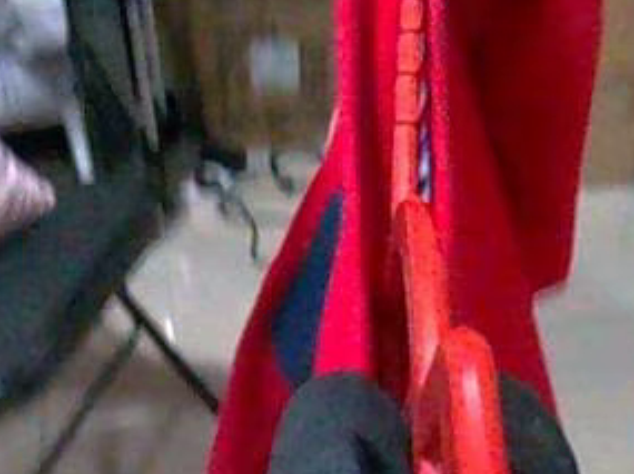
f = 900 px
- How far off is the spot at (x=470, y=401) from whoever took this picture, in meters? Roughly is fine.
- approx. 0.07 meters
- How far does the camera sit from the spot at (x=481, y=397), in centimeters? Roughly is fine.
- approx. 7 centimeters
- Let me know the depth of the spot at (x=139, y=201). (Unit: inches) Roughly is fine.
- approx. 40 inches
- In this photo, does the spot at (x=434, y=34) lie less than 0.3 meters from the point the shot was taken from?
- yes
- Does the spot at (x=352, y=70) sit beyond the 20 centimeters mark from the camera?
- no
